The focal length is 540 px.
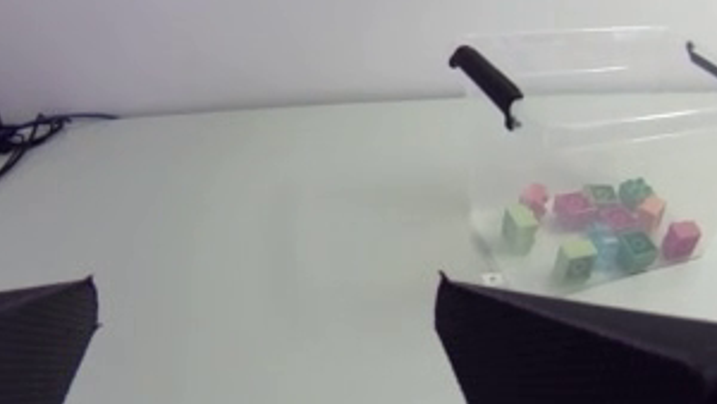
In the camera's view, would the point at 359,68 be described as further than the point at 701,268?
Yes

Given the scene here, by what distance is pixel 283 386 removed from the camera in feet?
1.254

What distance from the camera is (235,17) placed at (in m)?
0.696

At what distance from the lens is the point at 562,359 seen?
72mm

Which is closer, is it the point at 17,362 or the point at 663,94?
the point at 17,362

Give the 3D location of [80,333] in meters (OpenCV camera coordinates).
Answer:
(-0.051, 0.026, 0.090)

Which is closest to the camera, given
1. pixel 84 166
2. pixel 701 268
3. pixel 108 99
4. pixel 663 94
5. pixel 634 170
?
pixel 634 170

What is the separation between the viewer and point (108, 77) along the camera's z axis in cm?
72.8

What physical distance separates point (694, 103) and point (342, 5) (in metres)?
0.463

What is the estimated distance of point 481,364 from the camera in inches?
3.74

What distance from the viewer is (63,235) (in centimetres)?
52.6

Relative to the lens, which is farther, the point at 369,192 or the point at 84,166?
the point at 84,166

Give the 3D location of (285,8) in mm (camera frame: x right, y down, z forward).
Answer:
(-94, -261, 694)

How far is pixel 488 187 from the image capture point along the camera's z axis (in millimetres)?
446

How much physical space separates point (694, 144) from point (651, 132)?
6.5 cm

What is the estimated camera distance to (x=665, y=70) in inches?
19.79

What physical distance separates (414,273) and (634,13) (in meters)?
0.569

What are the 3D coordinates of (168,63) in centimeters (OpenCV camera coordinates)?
(-27.0, -19.9, 72.5)

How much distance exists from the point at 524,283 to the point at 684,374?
40.5 cm

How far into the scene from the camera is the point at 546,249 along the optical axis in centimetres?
38.5

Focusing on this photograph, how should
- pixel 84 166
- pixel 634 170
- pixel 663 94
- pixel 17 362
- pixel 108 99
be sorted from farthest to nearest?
pixel 108 99 → pixel 84 166 → pixel 663 94 → pixel 634 170 → pixel 17 362

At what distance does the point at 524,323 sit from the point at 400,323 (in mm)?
358

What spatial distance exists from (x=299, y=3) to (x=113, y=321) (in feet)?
1.566
